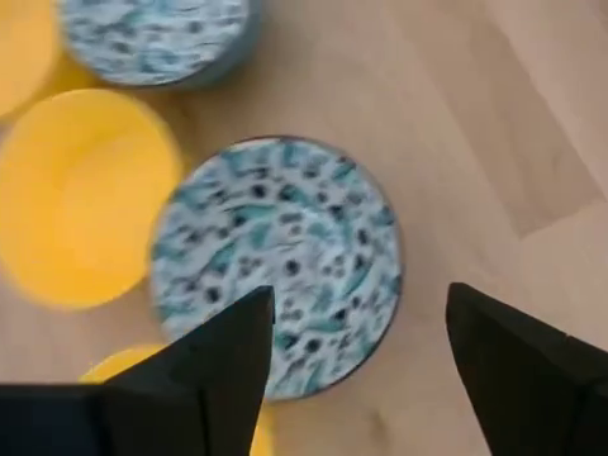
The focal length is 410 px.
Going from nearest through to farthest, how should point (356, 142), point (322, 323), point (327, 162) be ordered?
point (327, 162) < point (322, 323) < point (356, 142)

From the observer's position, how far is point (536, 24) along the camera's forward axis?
0.719 ft

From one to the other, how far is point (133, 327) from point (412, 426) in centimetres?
17.8

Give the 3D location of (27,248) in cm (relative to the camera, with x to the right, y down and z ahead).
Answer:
(-16.1, 1.2, 23.9)

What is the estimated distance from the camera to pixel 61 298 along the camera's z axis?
0.724 ft

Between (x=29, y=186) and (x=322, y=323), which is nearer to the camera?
(x=322, y=323)

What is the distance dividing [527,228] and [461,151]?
0.179 feet

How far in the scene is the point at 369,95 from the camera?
238 mm

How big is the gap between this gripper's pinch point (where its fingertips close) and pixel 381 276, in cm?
7.6

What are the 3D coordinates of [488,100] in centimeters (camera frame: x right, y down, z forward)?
(10.3, -7.1, 22.1)

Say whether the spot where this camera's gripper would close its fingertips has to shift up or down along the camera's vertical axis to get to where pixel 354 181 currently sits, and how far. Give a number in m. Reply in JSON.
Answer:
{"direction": "up", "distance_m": 0.040}

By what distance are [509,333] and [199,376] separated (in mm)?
55

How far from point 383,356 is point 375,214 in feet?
0.29

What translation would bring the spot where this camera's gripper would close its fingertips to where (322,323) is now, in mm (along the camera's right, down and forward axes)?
(-5, 30, 100)

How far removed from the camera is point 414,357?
21.7 cm

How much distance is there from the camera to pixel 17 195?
0.24 m

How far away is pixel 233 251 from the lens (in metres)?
0.22

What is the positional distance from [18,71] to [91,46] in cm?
7.8

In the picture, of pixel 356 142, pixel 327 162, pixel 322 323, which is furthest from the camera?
pixel 356 142

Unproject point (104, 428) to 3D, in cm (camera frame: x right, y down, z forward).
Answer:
(-1.8, 1.8, 3.6)

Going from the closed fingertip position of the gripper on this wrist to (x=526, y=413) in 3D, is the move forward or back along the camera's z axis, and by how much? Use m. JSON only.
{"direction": "back", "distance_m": 0.040}

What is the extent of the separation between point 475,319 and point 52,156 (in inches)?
9.78

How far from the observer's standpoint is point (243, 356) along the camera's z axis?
0.08 m

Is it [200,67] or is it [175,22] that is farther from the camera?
[175,22]

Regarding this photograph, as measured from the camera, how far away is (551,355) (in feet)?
0.21

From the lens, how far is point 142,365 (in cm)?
6.3
